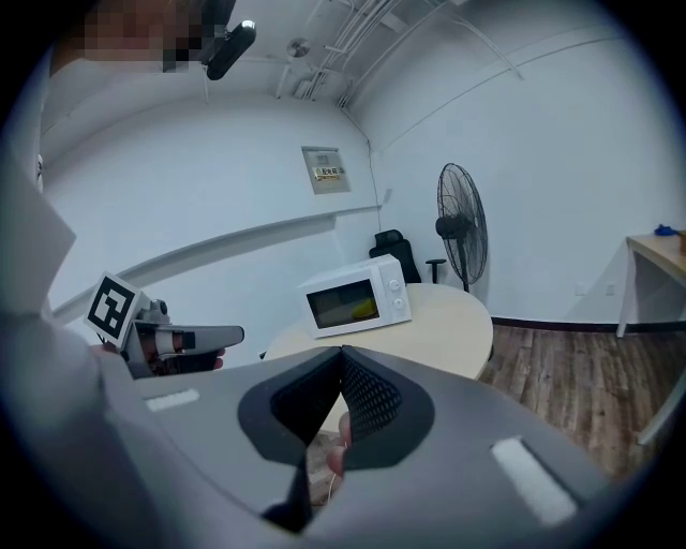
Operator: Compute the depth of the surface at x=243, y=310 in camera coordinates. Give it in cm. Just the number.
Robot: 125.7
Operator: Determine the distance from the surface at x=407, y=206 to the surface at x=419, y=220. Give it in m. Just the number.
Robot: 0.210
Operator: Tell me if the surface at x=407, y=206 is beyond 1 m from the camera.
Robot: Yep
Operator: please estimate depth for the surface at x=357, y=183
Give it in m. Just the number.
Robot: 1.716
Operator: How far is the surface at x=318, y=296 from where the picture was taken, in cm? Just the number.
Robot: 64.8
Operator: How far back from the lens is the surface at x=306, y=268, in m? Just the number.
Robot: 1.547
